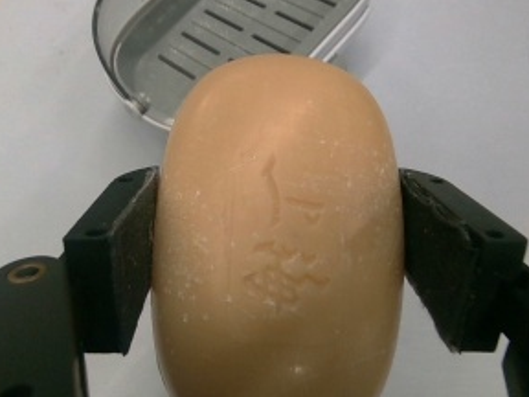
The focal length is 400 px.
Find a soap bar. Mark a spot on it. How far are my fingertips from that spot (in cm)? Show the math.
Where the fingertips would meet: at (269, 188), depth ≈ 10.8 cm
Soap bar: at (276, 282), depth ≈ 7.6 cm
Ahead = object depth - fingertip depth = 7.6 - 10.8 = -3.2 cm
Right of the fingertips ≈ 0.0 cm
Down from the fingertips ≈ 1.9 cm
Distance = sqrt(ahead^2 + right^2 + down^2) = sqrt((-3.2)^2 + 0.0^2 + 1.9^2) = 3.7 cm
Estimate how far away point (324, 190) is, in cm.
8.0
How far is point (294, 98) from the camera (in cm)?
8.5
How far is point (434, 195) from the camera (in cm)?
8.6
